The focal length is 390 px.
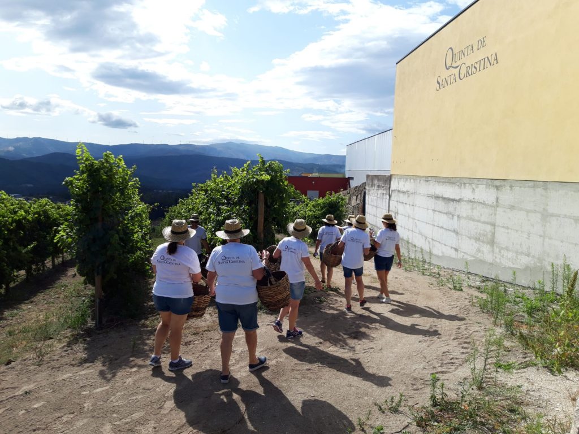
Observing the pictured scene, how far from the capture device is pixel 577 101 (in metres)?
7.00

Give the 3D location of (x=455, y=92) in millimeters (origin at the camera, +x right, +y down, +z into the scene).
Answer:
(4731, -3555, 11156)

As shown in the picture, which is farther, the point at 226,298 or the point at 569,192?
the point at 569,192

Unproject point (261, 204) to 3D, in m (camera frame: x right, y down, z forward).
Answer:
(-0.59, -0.26, 8.23)

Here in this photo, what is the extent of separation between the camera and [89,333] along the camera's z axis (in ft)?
21.5

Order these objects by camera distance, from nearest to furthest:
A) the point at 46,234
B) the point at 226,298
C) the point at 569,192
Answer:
the point at 226,298 → the point at 569,192 → the point at 46,234

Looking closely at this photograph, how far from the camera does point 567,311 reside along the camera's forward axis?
537 cm

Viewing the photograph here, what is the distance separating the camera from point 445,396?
3.86m

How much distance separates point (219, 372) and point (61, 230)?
14.9ft

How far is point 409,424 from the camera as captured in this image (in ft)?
11.6

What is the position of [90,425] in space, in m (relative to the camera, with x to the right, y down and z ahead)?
(-1.90, 1.99, 3.73)

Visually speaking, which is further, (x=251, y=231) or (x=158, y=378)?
(x=251, y=231)

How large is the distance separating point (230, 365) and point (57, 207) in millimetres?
13769

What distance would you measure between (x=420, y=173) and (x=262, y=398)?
11027 millimetres

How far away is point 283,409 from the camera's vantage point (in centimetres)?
385

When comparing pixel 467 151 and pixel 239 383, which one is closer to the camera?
pixel 239 383

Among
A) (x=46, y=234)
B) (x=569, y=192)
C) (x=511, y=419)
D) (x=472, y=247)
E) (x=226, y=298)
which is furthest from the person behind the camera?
(x=46, y=234)

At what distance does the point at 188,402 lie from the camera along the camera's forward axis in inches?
159

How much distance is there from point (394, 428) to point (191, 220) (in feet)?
18.8

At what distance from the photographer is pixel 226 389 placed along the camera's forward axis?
4.26m

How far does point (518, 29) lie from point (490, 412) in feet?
27.3

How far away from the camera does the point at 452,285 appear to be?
348 inches

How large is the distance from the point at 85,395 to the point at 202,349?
60.8 inches
